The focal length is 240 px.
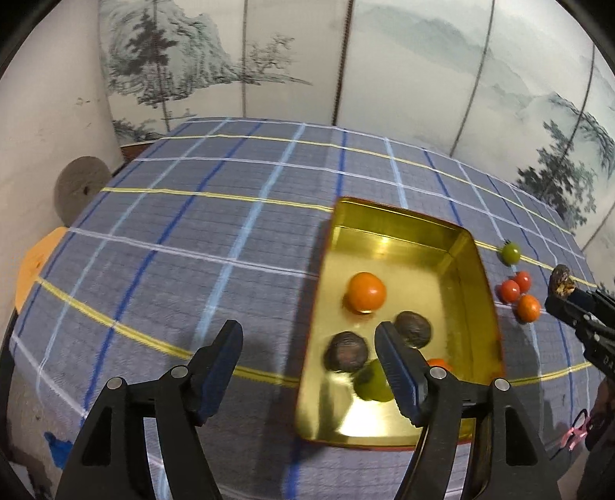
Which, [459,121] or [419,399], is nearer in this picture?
[419,399]

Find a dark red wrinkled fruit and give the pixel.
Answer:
[561, 281]

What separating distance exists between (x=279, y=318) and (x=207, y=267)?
9.8 cm

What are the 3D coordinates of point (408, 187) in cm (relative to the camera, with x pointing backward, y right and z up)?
(-38.3, 17.7, 11.0)

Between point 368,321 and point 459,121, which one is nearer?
point 368,321

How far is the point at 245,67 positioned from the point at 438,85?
2.683ft

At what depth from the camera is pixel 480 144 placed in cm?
70.4

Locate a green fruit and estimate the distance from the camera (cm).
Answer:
[373, 381], 15.1 cm

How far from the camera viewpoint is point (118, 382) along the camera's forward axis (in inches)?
2.22

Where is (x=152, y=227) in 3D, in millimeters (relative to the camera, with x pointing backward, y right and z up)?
(-273, -208, 32)

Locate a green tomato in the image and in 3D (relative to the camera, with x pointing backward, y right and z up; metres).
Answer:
(511, 253), at (-0.269, 0.315, 0.000)

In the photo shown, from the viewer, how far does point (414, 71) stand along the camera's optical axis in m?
0.603

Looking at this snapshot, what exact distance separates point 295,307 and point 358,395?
99mm

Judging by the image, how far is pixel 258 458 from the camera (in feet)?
0.417

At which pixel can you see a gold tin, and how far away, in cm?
(478, 270), 21.6 cm

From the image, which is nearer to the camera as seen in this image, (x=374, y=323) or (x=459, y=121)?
(x=374, y=323)

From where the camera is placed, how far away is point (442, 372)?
6.9cm

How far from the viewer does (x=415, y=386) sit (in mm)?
65

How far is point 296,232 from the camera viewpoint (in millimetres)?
284

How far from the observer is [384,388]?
5.81 inches

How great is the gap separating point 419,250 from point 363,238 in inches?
2.98

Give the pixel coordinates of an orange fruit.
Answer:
(528, 308)
